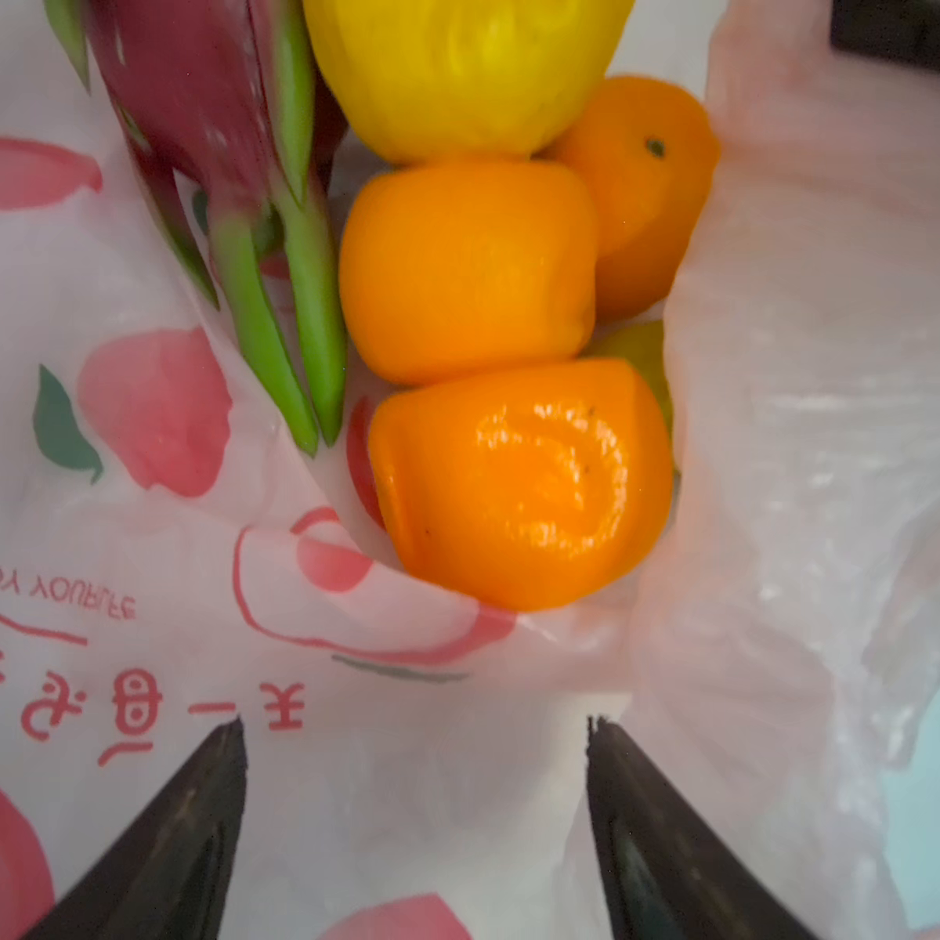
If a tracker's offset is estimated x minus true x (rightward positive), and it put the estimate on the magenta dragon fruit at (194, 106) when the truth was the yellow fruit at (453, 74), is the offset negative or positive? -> negative
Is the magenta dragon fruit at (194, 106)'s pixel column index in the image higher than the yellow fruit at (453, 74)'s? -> no
